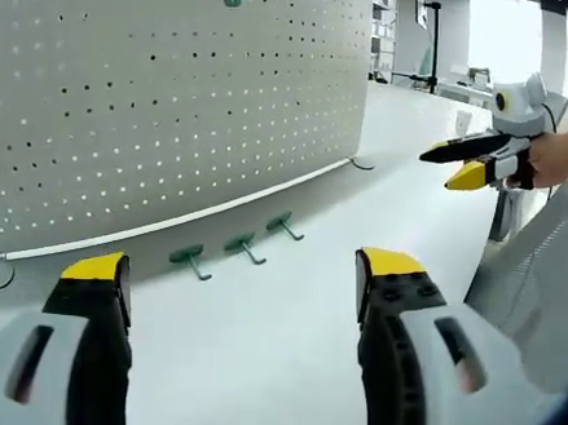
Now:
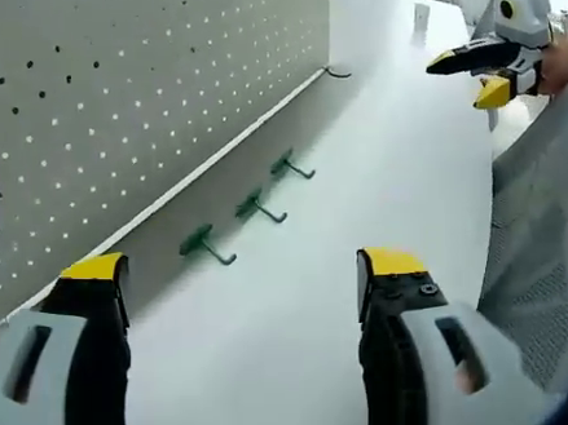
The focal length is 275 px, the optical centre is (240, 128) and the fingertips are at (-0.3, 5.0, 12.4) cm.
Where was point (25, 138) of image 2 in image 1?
[88, 131]
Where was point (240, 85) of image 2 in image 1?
[263, 152]
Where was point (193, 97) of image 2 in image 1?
[221, 150]
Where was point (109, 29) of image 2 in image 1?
[169, 79]
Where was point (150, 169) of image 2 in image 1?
[171, 193]
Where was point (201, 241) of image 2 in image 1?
[189, 257]
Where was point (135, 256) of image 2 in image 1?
[134, 255]
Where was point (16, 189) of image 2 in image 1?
[67, 163]
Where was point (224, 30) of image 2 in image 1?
[259, 103]
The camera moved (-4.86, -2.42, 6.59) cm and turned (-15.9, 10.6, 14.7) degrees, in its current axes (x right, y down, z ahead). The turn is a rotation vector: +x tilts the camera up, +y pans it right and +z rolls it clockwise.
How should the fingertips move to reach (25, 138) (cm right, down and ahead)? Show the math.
Match in image 1: (88, 131)
Lens distortion: too large to triangulate
Depth by eye ~ 16.5 cm
Right of the camera ~ -16.8 cm
Down from the camera ~ 0.8 cm
Offset = (right, down, depth) - fingertips = (-16.8, 0.8, 16.5) - (-0.3, 5.0, 12.4) = (-16.5, -4.2, 4.1) cm
Would closing now pinch that exact spot? no
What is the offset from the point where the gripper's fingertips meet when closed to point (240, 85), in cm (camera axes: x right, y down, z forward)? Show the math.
Match in image 1: (263, 152)
Lens distortion: small
Corrected for the turn = (263, 152) rotated by (15.9, -10.6, -14.7) degrees = (208, 75)
Shift in x = 208 - 240 = -32 px
Pixels from centre = 208 - 240 = -32 px
Depth = (focal length * move right - pixels from centre * move ahead) / shift = (275 * (-4.86) - (-32) * 6.59) / (-32) = (-1336.5 - (-210.88)) / (-32) = -1125.62 / (-32) = 35.2 cm
Right of the camera = (x - centre x) * depth / focal length = (240 - 240) * 35.2 / 275 = 0.0 cm
Down from the camera = (y - centre y) * depth / focal length = (85 - 128) * 35.2 / 275 = -5.5 cm
Offset = (right, down, depth) - fingertips = (0.0, -5.5, 35.2) - (-0.3, 5.0, 12.4) = (0.3, -10.5, 22.8) cm
Would closing now pinch that exact spot? no
